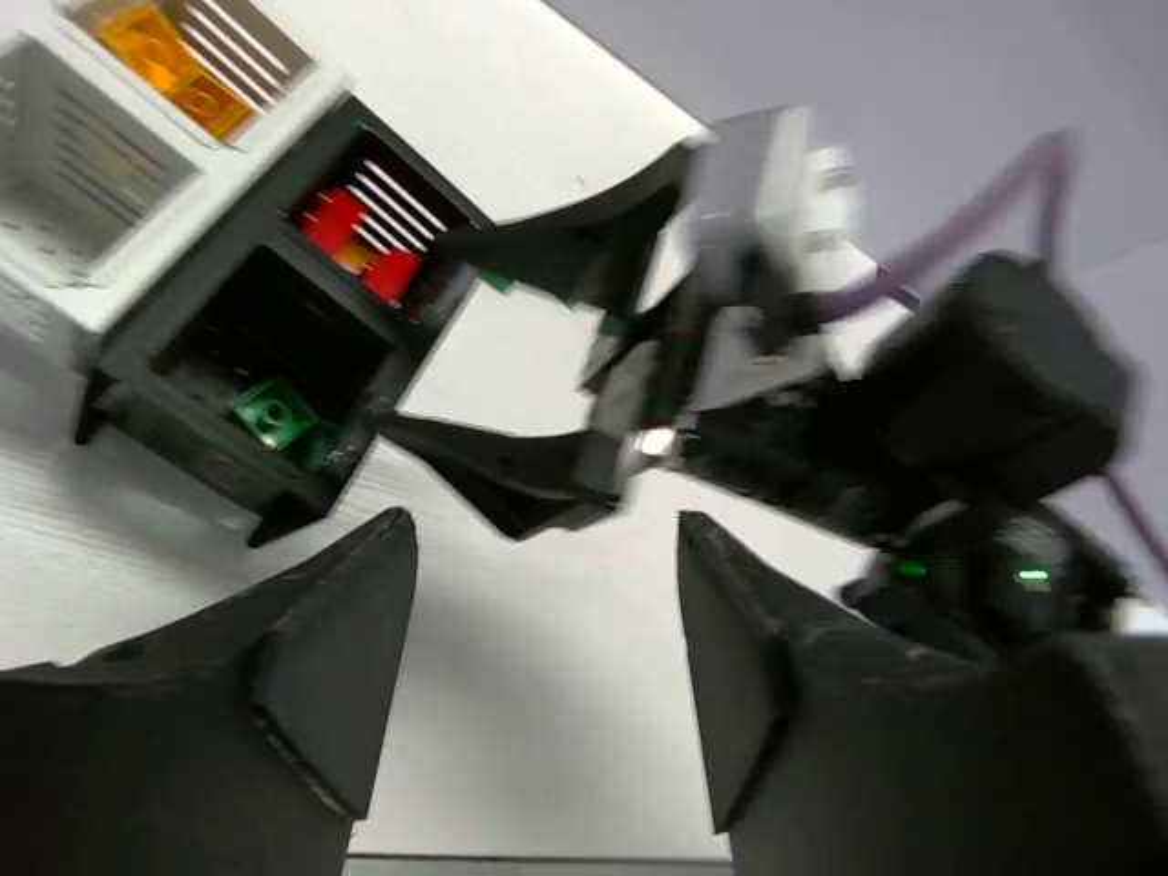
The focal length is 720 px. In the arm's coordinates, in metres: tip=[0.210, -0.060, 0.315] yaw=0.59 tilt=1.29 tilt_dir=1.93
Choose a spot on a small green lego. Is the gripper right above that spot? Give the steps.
Small green lego: pixel (274, 411)
Where the gripper would land: (201, 621)
Error right in the image: about 0.011 m
Error up in the image: about 0.110 m
Image right, in the arm's axes = (cos(yaw), sin(yaw)) = (cos(0.59), sin(0.59)) = (0.831, 0.556)
Image up, in the arm's axes = (-sin(yaw), cos(yaw)) = (-0.556, 0.831)
Move = error right * image right + error up * image up = 0.011 * (0.831, 0.556) + 0.110 * (-0.556, 0.831) = (-0.052, 0.098) m
Goal = tip + move = (0.210, -0.060) + (-0.052, 0.098) = (0.158, 0.038) m
Distance to move = sqrt((-0.052)^2 + 0.098^2) = 0.111 m
Lined up (within 0.02 m)? 0.111 >= 0.02, so no
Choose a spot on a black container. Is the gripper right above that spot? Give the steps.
Black container: pixel (258, 309)
Where the gripper would land: (201, 621)
Error right in the image: about -0.015 m (as if seen from straight overhead; perspective puts the point's pixel right of the landing spot)
Error up in the image: about 0.147 m
Image right, in the arm's axes = (cos(yaw), sin(yaw)) = (cos(0.59), sin(0.59)) = (0.831, 0.556)
Image up, in the arm's axes = (-sin(yaw), cos(yaw)) = (-0.556, 0.831)
Move = error right * image right + error up * image up = -0.015 * (0.831, 0.556) + 0.147 * (-0.556, 0.831) = (-0.094, 0.114) m
Goal = tip + move = (0.210, -0.060) + (-0.094, 0.114) = (0.116, 0.054) m
Distance to move = sqrt((-0.094)^2 + 0.114^2) = 0.148 m
Lined up (within 0.02 m)? 0.148 >= 0.02, so no
